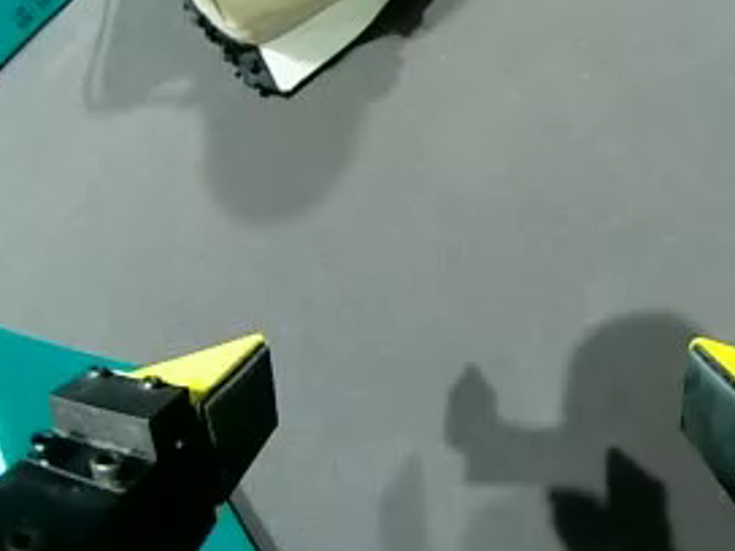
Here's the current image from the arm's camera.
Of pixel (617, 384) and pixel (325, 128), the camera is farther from pixel (325, 128).
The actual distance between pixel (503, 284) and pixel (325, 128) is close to 14.0 centimeters.
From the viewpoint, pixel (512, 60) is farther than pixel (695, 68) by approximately 4.1 centimeters.
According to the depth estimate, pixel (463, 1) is 31.7 centimeters from the camera.
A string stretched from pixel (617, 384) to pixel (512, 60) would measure 18.5 centimeters.
